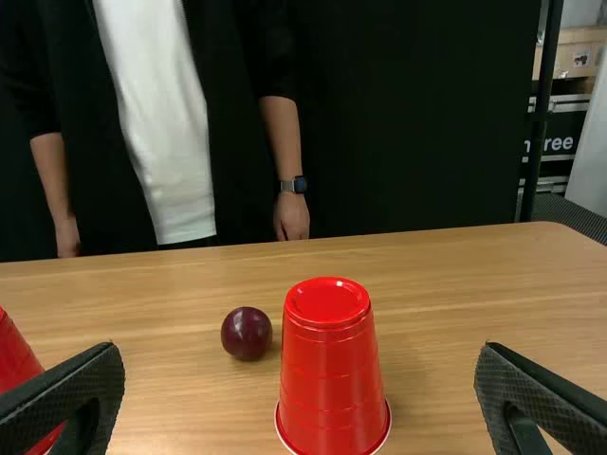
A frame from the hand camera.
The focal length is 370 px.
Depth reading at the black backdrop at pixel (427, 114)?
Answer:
767 mm
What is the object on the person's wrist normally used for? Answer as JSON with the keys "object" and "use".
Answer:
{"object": "watch", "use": "telling the time"}
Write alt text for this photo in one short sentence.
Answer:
A robot gripper faces a wooden table with red cups and a dark round object, while a person stands behind it.
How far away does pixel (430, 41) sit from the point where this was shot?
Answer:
721 mm
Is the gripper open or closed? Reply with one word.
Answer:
Open
